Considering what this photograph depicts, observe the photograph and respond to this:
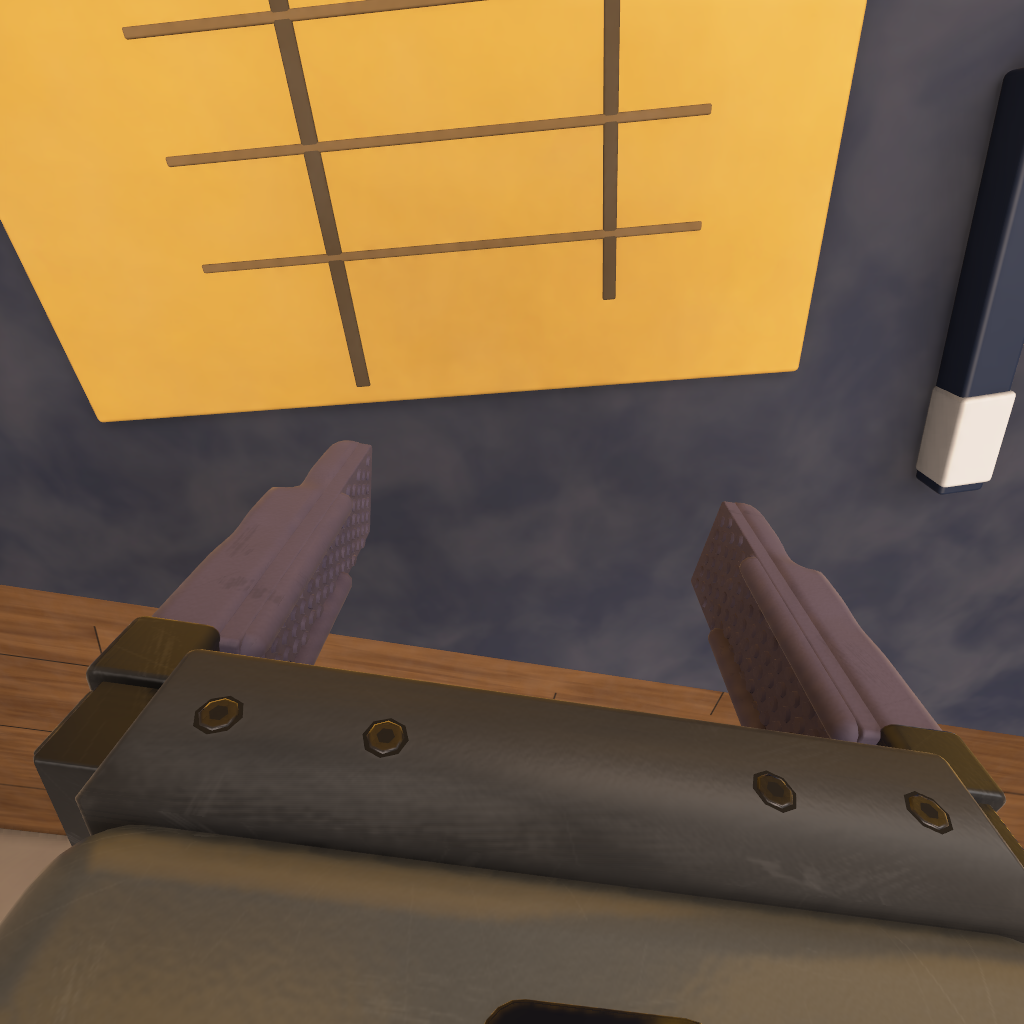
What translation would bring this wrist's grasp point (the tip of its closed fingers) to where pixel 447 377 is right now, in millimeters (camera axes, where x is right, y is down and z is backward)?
(-35, -57, -73)

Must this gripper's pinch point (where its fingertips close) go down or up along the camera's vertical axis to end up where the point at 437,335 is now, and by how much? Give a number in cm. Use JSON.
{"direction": "up", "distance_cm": 7.2}

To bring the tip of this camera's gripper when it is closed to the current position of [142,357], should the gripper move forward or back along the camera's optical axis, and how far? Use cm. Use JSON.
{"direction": "forward", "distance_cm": 7.0}

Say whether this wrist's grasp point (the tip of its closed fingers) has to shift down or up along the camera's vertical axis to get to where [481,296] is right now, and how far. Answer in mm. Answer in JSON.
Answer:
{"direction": "up", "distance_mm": 84}

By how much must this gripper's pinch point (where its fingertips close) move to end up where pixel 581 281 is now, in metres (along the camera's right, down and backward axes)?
(0.018, -0.089, -0.053)

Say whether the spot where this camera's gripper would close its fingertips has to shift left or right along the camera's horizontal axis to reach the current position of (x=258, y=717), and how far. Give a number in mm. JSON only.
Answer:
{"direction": "left", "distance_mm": 35}

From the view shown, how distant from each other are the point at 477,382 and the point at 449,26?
0.371 ft

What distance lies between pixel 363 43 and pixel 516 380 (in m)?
0.119

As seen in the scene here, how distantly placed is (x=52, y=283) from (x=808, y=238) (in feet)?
0.935

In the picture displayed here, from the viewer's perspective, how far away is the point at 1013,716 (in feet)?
1.091

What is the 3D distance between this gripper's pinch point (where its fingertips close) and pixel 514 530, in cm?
11.6

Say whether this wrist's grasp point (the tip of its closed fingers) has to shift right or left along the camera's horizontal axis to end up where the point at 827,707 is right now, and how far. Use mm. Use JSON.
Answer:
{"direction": "right", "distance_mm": 44}

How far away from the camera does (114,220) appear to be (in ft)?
0.650

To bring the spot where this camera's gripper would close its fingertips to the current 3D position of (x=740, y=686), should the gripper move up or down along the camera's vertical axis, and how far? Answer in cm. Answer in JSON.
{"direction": "down", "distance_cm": 3.7}

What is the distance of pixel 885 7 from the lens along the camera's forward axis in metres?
0.169

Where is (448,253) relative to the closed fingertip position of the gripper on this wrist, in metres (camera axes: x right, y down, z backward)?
(-0.032, -0.097, -0.049)

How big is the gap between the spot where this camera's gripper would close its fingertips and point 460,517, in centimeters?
11.6

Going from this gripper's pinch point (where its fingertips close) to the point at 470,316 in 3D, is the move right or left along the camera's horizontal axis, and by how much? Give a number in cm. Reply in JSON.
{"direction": "left", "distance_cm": 2.4}

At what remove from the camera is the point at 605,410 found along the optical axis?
0.237 m

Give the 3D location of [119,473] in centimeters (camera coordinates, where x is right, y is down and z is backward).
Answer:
(-18.4, -1.8, -25.5)
